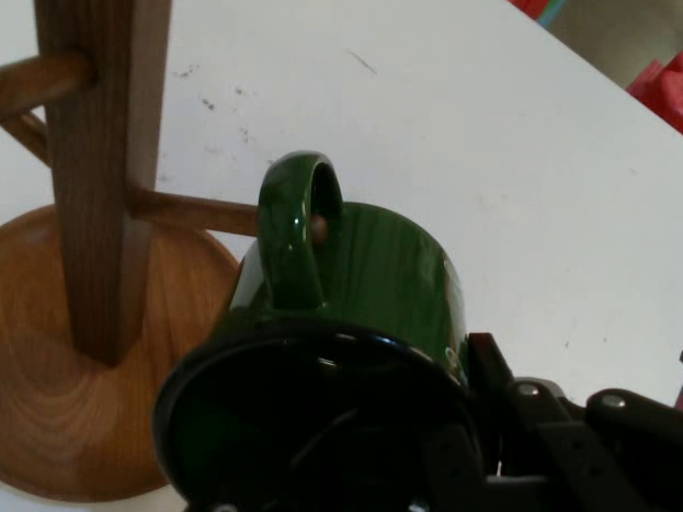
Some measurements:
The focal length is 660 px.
- Tell me the distance between the camera and point (656, 165). In mm, please. Return JSON.
- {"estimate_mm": 526}
- I'd like the distance from the camera to point (289, 45). In mm, please. Return JSON.
- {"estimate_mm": 471}
- What's the distance to point (212, 95) from the camera position? In mm, please. Return JSON.
- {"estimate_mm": 428}
